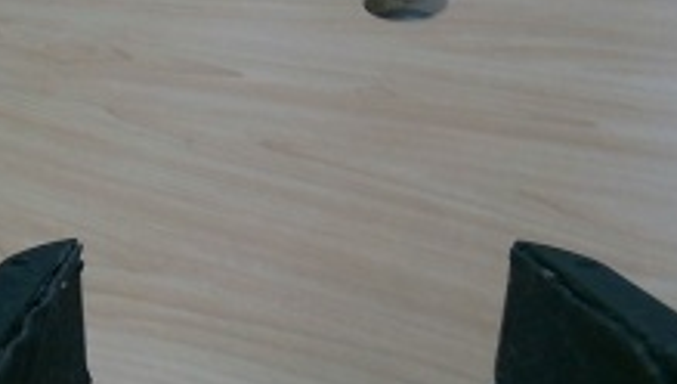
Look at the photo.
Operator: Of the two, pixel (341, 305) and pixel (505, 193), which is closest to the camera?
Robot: Pixel (341, 305).
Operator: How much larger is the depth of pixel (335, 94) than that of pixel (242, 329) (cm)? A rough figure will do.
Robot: 11 centimetres.
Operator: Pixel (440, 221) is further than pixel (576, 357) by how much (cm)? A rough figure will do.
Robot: 19 centimetres.
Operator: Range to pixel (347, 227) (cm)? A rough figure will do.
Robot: 28 centimetres.
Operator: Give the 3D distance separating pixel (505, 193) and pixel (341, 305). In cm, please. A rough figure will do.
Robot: 9 centimetres.
